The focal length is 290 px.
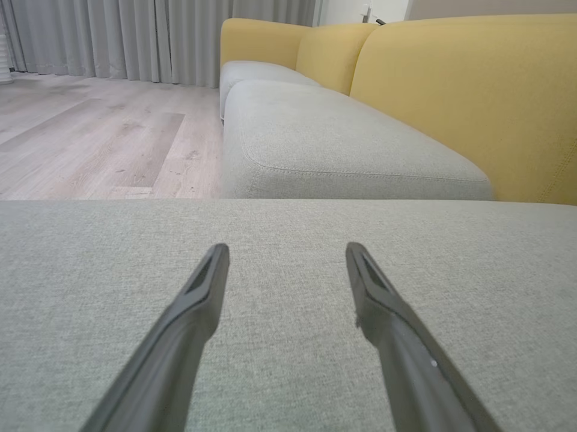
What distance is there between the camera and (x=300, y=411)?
12.1cm

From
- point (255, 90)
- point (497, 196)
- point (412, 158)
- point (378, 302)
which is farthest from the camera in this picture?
point (255, 90)

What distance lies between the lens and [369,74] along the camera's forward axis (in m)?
1.300

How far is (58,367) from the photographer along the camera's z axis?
0.125m

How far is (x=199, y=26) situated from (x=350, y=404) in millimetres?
3562

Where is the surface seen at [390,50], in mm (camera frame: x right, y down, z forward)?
(393, -640, 1150)

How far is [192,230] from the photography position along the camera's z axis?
240 millimetres

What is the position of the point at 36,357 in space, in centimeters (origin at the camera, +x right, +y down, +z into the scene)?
(-11.7, 6.6, 12.7)

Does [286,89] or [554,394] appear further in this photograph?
[286,89]

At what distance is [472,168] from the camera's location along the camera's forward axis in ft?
2.088

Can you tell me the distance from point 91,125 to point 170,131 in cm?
43.0

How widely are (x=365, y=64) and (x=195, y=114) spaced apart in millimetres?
1248

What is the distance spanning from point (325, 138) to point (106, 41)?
3.287 meters

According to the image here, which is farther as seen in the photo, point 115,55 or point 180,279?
point 115,55

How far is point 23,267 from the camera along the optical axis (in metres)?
0.179

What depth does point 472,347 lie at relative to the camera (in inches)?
6.30

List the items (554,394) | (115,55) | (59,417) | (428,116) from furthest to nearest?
(115,55)
(428,116)
(554,394)
(59,417)

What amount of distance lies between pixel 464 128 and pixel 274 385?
848 mm

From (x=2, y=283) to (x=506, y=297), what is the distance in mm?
324

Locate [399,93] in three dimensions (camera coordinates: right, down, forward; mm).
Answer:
(399, -439, 1068)

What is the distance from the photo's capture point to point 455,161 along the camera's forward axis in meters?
0.640

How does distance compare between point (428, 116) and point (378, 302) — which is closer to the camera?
point (378, 302)

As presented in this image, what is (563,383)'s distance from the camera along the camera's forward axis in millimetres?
146
